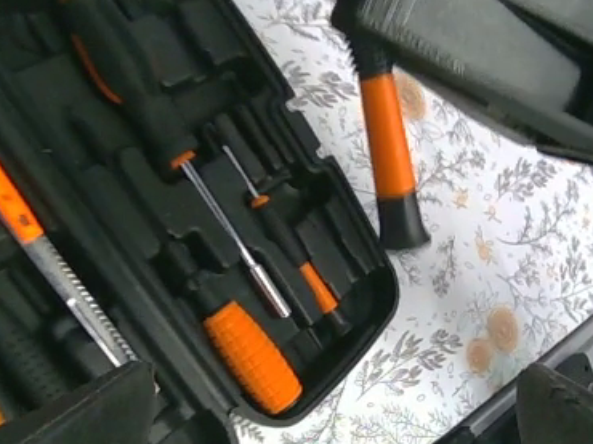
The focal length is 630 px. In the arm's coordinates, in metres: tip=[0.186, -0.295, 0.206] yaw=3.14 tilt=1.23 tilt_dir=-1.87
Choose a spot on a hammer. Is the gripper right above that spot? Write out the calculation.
Hammer: pixel (8, 340)
Spot straight below the gripper: (77, 417)
Error right in the picture ≈ -0.038 m
Error up in the picture ≈ 0.030 m
Picture right, in the arm's axes = (cos(yaw), sin(yaw)) = (cos(3.14), sin(3.14)) = (-1.000, 0.002)
Picture up, in the arm's axes = (-sin(yaw), cos(yaw)) = (-0.002, -1.000)
Move = error right × picture right + error up × picture up = -0.038 × (-1.000, 0.002) + 0.030 × (-0.002, -1.000) = (0.038, -0.030) m
New position = tip + move = (0.186, -0.295) + (0.038, -0.030) = (0.224, -0.325) m
Distance to move = √(0.038² + (-0.030)²) = 0.048 m
Lined up (within 0.02 m)? 0.048 ≥ 0.02, so no
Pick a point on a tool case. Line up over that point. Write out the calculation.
Tool case: pixel (21, 106)
Spot straight below the gripper: (77, 417)
Error right in the picture ≈ -0.047 m
Error up in the picture ≈ 0.134 m
Picture right, in the arm's axes = (cos(yaw), sin(yaw)) = (cos(3.14), sin(3.14)) = (-1.000, 0.002)
Picture up, in the arm's axes = (-sin(yaw), cos(yaw)) = (-0.002, -1.000)
Move = error right × picture right + error up × picture up = -0.047 × (-1.000, 0.002) + 0.134 × (-0.002, -1.000) = (0.047, -0.134) m
New position = tip + move = (0.186, -0.295) + (0.047, -0.134) = (0.233, -0.429) m
Distance to move = √(0.047² + (-0.134)²) = 0.142 m
Lined up already (within 0.02 m)? 0.142 ≥ 0.02, so no
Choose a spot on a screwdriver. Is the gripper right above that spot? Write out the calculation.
Screwdriver: pixel (117, 66)
Spot straight below the gripper: (77, 417)
Error right in the picture ≈ -0.009 m (measured parallel to the ground, though from here the point appears right of the landing spot)
Error up in the picture ≈ 0.169 m
Picture right, in the arm's axes = (cos(yaw), sin(yaw)) = (cos(3.14), sin(3.14)) = (-1.000, 0.002)
Picture up, in the arm's axes = (-sin(yaw), cos(yaw)) = (-0.002, -1.000)
Move = error right × picture right + error up × picture up = -0.009 × (-1.000, 0.002) + 0.169 × (-0.002, -1.000) = (0.009, -0.169) m
New position = tip + move = (0.186, -0.295) + (0.009, -0.169) = (0.195, -0.464) m
Distance to move = √(0.009² + (-0.169)²) = 0.169 m
Lined up (within 0.02 m)? 0.169 ≥ 0.02, so no
